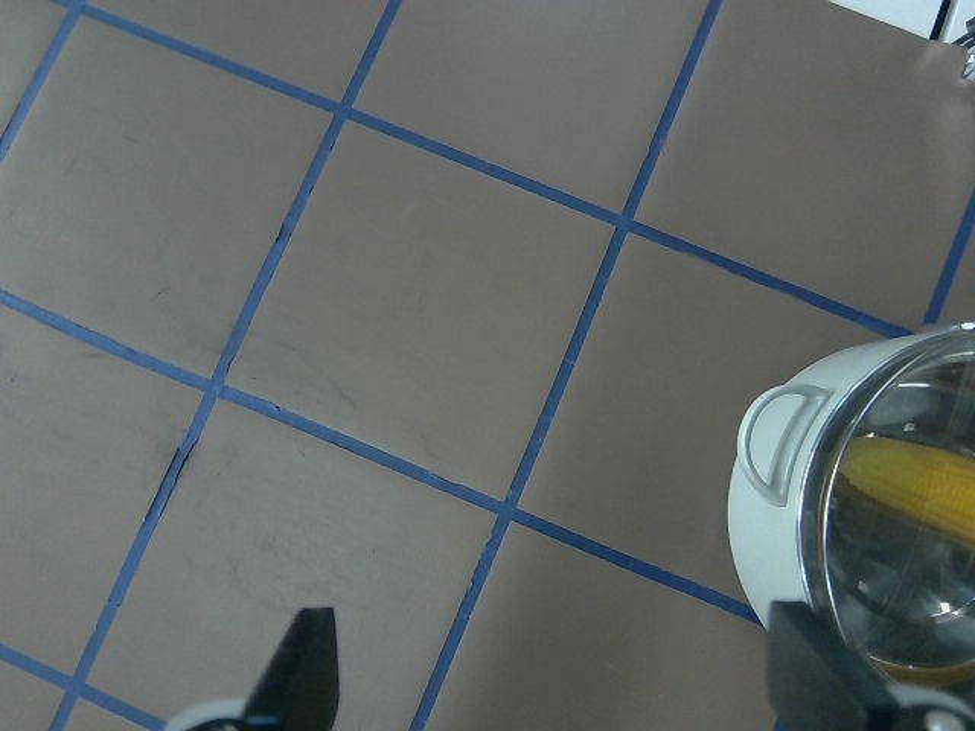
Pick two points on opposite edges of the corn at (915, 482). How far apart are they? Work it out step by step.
Real size ≈ 4.4 cm
Edge pixels: (904, 512), (930, 447)
Apparent size = √((930 - 904)² + (512 - 447)²) = 70 px
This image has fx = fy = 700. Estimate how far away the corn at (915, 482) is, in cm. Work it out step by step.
Distance = focal length · real size / apparent size = 700 · 4.4 / 70 = 44.0 cm
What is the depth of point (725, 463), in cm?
52.6
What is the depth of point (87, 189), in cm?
55.5
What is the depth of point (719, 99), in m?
0.559
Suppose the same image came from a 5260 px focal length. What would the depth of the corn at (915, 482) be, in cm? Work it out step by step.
Distance = focal length · real size / apparent size = 5260 · 4.4 / 70 = 330.6 cm
